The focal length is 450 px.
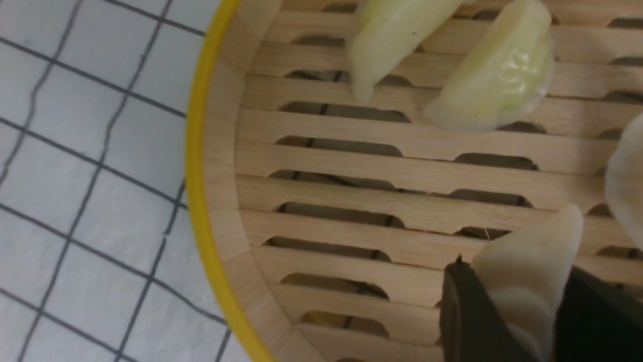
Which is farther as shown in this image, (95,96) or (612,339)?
(95,96)

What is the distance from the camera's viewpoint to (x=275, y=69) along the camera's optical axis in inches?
7.76

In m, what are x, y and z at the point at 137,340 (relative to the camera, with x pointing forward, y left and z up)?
(0.226, 0.096, -0.075)

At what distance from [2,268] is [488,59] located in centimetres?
25.8

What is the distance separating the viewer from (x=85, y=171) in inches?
9.27

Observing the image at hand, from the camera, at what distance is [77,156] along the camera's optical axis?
0.24m

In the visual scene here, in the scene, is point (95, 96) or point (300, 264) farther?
point (95, 96)

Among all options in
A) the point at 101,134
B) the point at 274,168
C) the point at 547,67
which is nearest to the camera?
the point at 547,67

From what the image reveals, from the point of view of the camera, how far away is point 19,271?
0.786 ft

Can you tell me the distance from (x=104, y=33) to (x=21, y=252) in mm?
122

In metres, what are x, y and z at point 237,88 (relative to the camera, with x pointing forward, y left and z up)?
(0.192, 0.039, 0.043)

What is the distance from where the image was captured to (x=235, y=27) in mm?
176

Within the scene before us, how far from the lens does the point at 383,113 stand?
189mm

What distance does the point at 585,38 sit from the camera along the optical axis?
0.583 ft

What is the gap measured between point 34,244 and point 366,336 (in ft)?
0.59

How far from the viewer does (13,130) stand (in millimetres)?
244

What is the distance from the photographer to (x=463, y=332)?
8.5cm

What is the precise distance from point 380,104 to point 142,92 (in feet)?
0.41

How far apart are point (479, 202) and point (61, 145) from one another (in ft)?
0.69

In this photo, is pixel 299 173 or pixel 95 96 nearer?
pixel 299 173

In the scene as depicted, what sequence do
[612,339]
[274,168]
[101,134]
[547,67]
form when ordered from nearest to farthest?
[612,339], [547,67], [274,168], [101,134]

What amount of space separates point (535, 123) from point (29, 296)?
0.844ft

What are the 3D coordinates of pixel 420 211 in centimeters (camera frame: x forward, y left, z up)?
(18.3, -3.6, -0.9)
